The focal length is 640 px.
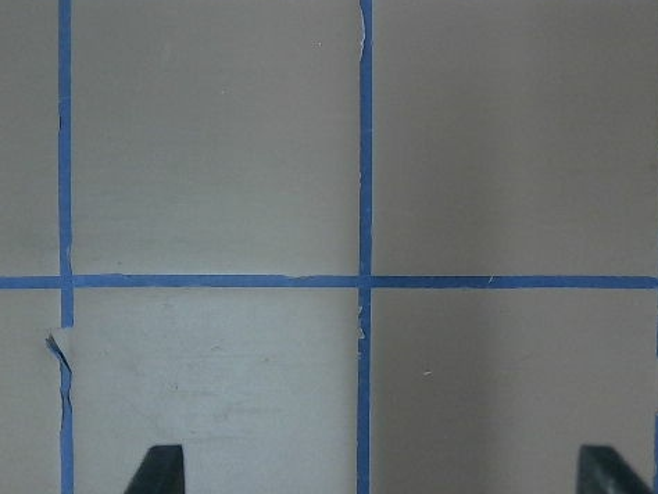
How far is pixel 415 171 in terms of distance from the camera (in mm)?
514

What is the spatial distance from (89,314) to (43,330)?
0.130 feet

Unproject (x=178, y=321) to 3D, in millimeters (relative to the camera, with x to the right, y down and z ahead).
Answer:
(-122, 60, 522)

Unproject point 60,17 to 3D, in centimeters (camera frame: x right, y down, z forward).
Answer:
(-21.5, -18.4, 50.7)

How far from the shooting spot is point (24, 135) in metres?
0.513

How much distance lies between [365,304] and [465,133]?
159 mm

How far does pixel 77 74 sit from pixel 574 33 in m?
0.399

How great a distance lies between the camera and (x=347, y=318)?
0.521 meters

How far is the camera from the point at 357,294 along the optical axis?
1.706 feet

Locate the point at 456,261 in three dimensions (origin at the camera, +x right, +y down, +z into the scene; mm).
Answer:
(102, 12, 519)

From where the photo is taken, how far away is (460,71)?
1.671 feet

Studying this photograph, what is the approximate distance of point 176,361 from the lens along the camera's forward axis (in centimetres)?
52.4

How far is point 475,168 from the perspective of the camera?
514 millimetres

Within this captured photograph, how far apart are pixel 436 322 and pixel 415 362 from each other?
37 mm

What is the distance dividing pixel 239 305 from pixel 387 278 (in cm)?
12.2

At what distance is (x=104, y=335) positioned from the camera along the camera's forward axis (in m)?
0.522

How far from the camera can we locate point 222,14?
0.507 metres

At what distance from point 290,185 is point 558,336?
0.249m
